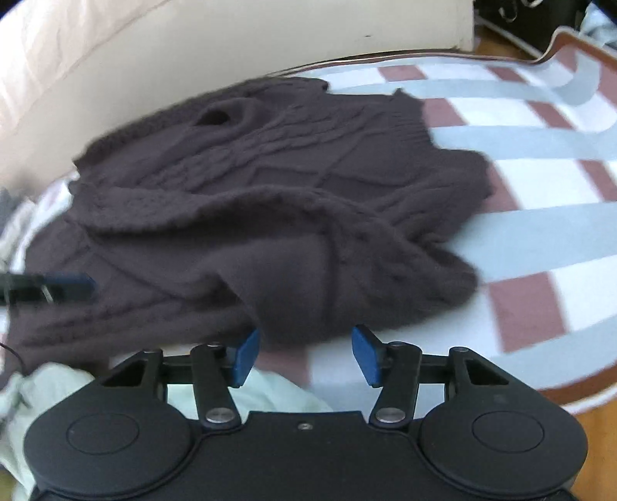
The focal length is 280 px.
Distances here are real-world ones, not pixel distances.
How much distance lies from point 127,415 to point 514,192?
0.984ft

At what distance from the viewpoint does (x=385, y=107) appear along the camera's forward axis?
0.936 ft

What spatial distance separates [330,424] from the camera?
0.193ft

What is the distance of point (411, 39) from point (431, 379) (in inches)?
21.44

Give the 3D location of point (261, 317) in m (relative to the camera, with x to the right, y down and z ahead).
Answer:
(-0.023, 0.025, 0.159)

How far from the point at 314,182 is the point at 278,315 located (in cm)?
13.9

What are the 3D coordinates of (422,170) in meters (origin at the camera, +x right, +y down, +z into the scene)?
(0.105, -0.089, 0.229)

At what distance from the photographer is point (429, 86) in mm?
316

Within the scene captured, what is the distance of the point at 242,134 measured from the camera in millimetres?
311

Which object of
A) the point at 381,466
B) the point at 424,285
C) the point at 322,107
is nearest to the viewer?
the point at 381,466

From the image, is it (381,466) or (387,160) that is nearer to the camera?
(381,466)

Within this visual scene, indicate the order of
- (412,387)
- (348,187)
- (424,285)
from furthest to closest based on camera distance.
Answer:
1. (348,187)
2. (424,285)
3. (412,387)

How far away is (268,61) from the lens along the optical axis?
0.410 meters

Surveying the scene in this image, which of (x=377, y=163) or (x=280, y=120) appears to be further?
(x=280, y=120)

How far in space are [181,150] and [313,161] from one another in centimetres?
17.6

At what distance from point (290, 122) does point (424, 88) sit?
20.0 cm

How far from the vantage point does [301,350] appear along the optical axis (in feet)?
0.603

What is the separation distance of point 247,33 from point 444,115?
34.7 centimetres

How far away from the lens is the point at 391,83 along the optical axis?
13.22 inches

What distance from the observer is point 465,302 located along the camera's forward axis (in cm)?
17.5

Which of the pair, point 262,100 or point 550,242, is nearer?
point 550,242

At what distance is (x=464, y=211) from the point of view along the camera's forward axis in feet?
0.644

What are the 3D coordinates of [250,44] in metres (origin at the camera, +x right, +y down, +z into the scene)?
(-0.091, -0.390, 0.376)
